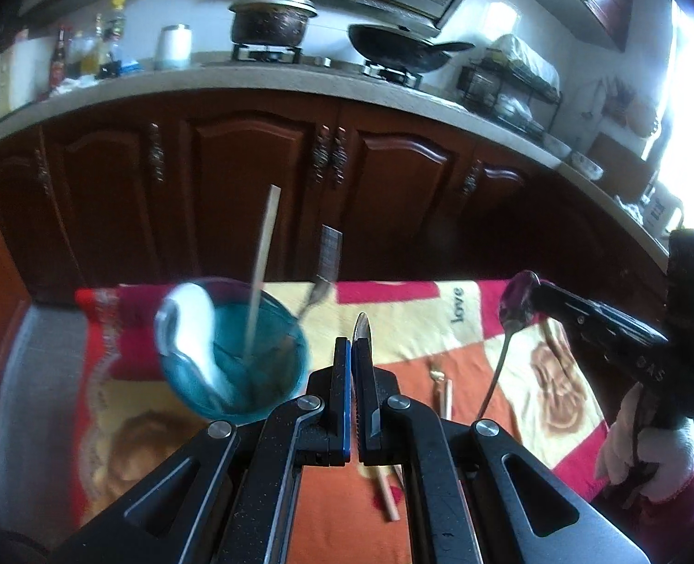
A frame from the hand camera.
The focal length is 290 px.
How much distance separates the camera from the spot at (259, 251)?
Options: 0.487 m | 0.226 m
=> 0.226 m
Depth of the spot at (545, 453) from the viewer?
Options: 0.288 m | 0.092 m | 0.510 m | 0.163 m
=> 0.288 m
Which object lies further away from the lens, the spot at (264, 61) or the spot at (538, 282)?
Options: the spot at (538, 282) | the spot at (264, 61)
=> the spot at (264, 61)
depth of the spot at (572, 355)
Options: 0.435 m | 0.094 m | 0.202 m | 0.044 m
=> 0.435 m
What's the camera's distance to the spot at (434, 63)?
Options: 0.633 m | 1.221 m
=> 0.633 m
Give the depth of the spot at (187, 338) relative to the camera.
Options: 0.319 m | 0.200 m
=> 0.200 m
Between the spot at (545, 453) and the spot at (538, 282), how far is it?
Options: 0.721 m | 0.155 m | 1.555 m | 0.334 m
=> 0.334 m
